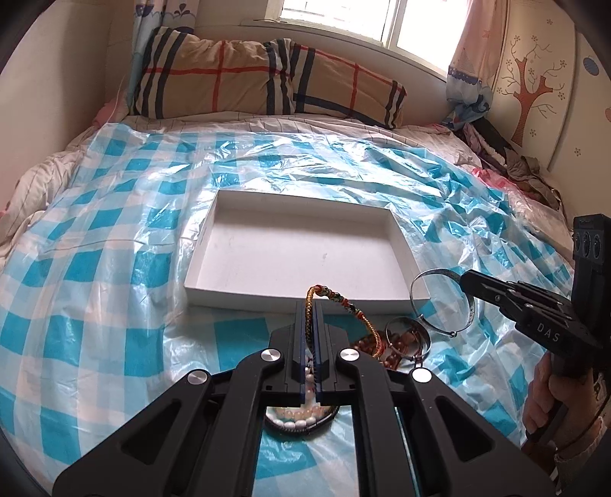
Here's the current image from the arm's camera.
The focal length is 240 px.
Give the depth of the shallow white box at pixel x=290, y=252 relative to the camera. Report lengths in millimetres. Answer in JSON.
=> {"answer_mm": 325}
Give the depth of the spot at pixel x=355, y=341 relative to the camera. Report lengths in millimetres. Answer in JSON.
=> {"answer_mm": 242}
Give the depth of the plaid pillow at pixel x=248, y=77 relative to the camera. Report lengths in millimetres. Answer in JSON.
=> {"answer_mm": 681}
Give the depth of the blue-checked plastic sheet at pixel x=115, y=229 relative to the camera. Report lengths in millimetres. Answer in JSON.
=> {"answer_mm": 269}
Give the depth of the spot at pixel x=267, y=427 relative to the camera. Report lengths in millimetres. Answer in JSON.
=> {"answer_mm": 156}
